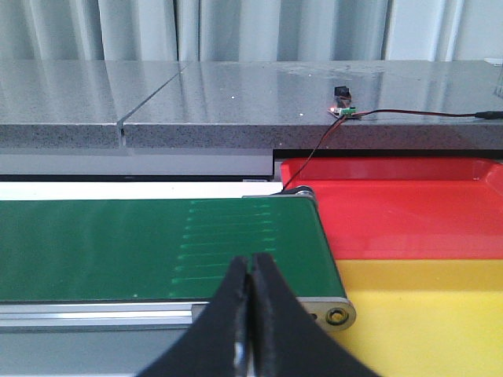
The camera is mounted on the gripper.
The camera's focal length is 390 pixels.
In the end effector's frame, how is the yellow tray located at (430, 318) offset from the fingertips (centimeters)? 15.4 cm right; 16.2 cm down; 18.0 cm forward
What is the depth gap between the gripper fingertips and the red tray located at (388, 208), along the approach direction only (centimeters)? 37.7 cm
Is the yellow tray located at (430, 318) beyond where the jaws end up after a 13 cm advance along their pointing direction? yes
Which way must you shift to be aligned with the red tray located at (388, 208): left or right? right
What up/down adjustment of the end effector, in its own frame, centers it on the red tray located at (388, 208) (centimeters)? 14.8 cm down
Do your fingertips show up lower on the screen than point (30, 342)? no
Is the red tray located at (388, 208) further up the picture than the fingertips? yes
